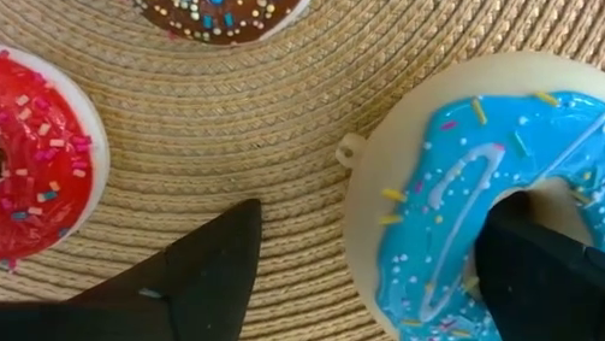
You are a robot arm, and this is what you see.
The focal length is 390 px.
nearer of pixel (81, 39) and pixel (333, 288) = pixel (81, 39)
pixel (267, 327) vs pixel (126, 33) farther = pixel (267, 327)
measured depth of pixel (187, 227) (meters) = 0.11
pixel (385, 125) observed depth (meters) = 0.08
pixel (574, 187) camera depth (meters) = 0.08
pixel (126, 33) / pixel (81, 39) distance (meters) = 0.01
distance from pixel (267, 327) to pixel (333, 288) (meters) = 0.02
